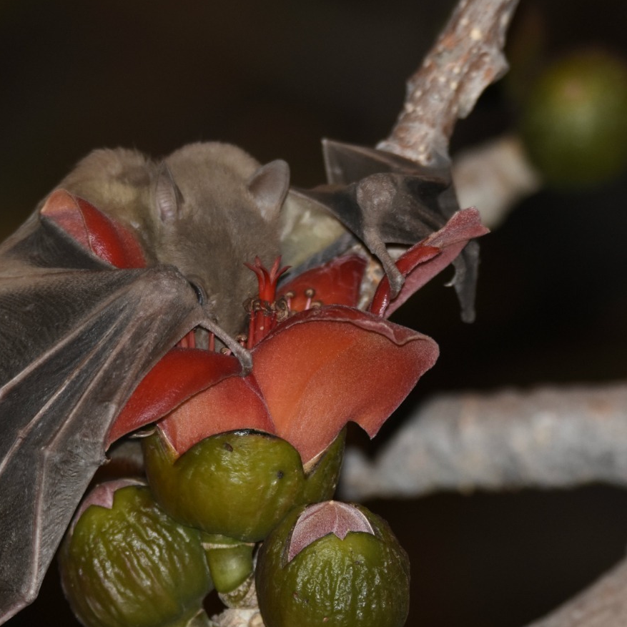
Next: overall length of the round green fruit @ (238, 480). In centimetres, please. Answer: 3.3 cm
